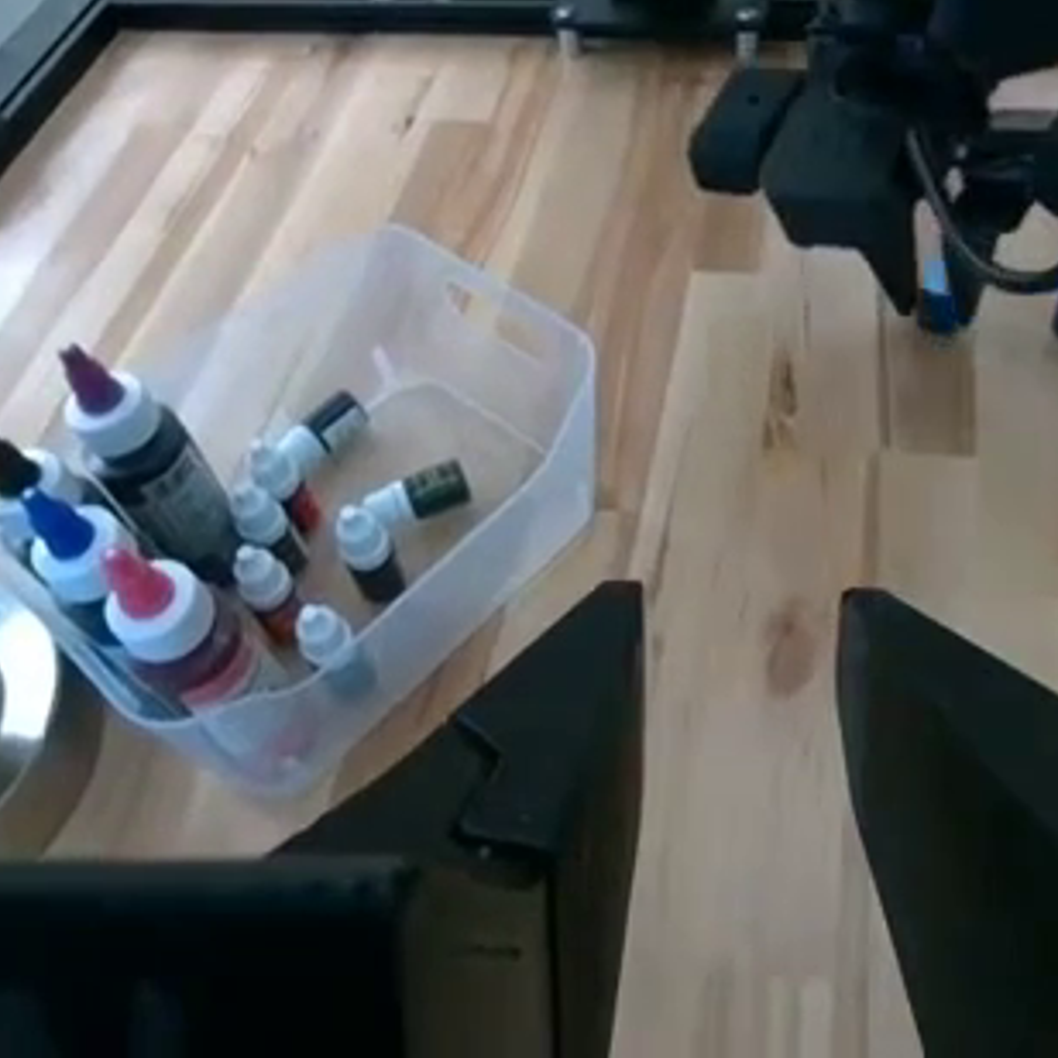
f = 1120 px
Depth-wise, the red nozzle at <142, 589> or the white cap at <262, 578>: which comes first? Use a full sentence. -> Comparing the red nozzle at <142, 589> and the white cap at <262, 578>, the smaller distance from the camera belongs to the red nozzle.
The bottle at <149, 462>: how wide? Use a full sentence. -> The real-world width of the bottle at <149, 462> is close to 1.3 in.
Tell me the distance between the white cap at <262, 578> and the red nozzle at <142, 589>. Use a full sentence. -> The white cap at <262, 578> and the red nozzle at <142, 589> sit about 2.9 in from each other.
